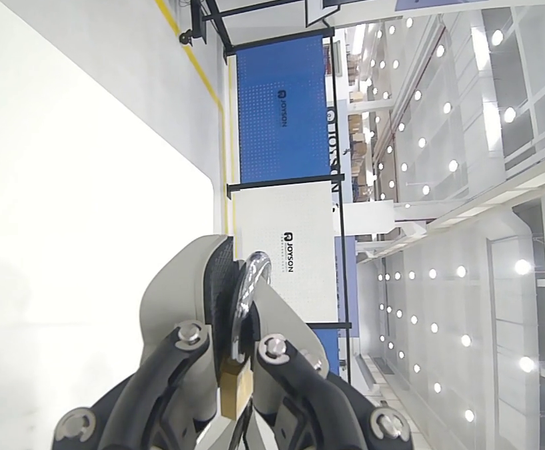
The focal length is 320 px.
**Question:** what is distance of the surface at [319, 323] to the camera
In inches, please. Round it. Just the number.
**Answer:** 119

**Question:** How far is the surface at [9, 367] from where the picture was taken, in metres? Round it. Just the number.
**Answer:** 0.21

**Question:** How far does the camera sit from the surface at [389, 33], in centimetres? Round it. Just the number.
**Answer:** 565

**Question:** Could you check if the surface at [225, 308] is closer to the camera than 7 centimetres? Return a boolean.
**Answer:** False

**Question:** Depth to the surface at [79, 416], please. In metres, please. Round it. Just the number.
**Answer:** 0.07

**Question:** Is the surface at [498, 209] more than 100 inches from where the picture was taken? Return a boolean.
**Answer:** True

